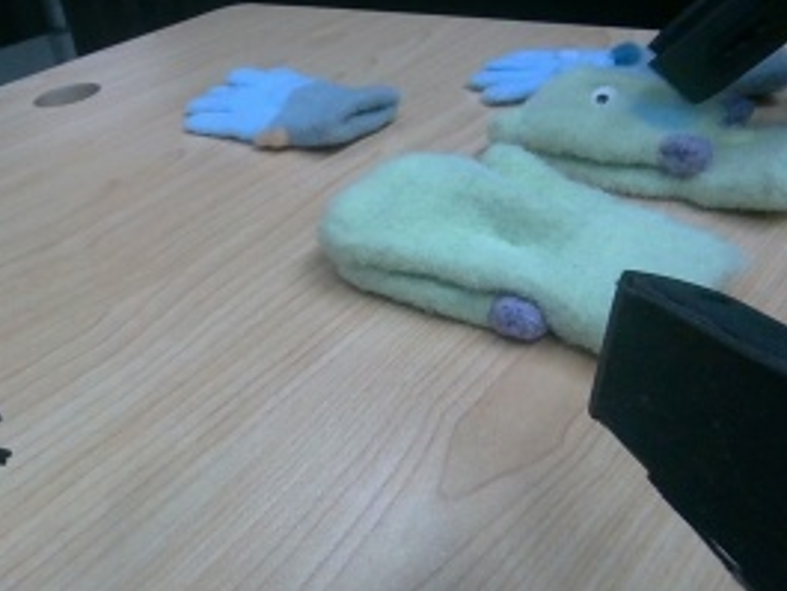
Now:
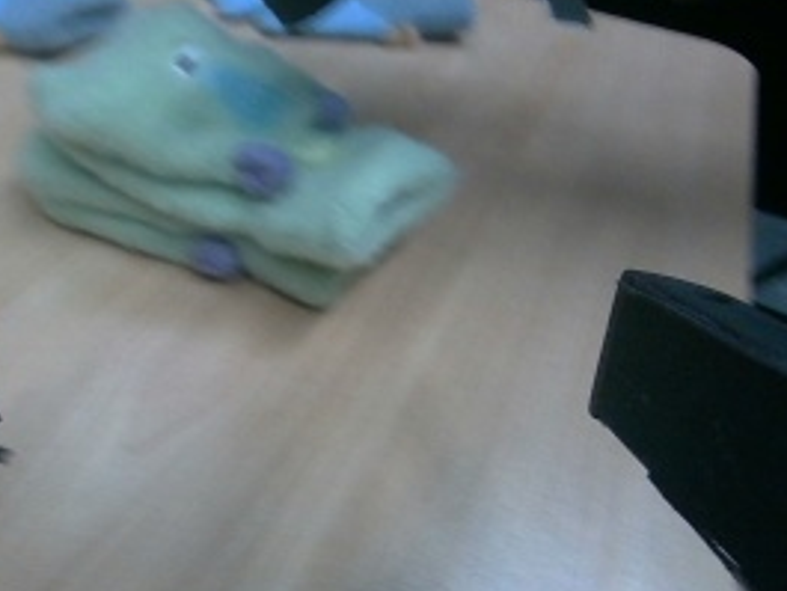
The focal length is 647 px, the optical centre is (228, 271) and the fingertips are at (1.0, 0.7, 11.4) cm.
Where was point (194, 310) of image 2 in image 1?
[499, 370]
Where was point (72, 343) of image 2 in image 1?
[378, 395]
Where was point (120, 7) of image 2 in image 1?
[394, 103]
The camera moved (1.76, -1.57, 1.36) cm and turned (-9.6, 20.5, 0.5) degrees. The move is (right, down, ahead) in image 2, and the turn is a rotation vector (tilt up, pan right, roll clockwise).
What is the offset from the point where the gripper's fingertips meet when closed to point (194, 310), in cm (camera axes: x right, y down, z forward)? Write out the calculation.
In image 1: (499, 370)
Lens distortion: small
Corrected for the turn = (499, 370) rotated by (9.6, -20.5, -0.5) degrees = (252, 255)
Shift in x = 252 − 194 = 58 px
Pixels from centre = 252 − 228 = 24 px
Depth = (focal length × move right − pixels from centre × move ahead) ÷ shift = (647 × 1.76 − 24 × 1.36) ÷ 58 = (1138.72 − 32.64) ÷ 58 = 1106.08 ÷ 58 = 19.1 cm
Right of the camera = (x − centre x) × depth ÷ focal length = (194 − 228) × 19.1 ÷ 647 = -1.0 cm
Down from the camera = (y − centre y) × depth ÷ focal length = (310 − 271) × 19.1 ÷ 647 = 1.2 cm
Offset = (right, down, depth) − fingertips = (-1.0, 1.2, 19.1) − (1.0, 0.7, 11.4) = (-2.0, 0.5, 7.7) cm
Between the fingers? no
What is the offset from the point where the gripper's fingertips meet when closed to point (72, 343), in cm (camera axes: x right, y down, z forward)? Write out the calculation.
In image 1: (378, 395)
Lens distortion: small
Corrected for the turn = (378, 395) rotated by (9.6, -20.5, -0.5) degrees = (143, 283)
Shift in x = 143 − 72 = 71 px
Pixels from centre = 143 − 228 = -85 px
Depth = (focal length × move right − pixels from centre × move ahead) ÷ shift = (647 × 1.76 − (-85) × 1.36) ÷ 71 = (1138.72 − (-115.6)) ÷ 71 = 1254.32 ÷ 71 = 17.7 cm
Right of the camera = (x − centre x) × depth ÷ focal length = (72 − 228) × 17.7 ÷ 647 = -4.3 cm
Down from the camera = (y − centre y) × depth ÷ focal length = (343 − 271) × 17.7 ÷ 647 = 2.0 cm
Offset = (right, down, depth) − fingertips = (-4.3, 2.0, 17.7) − (1.0, 0.7, 11.4) = (-5.3, 1.3, 6.3) cm
Between the fingers? no
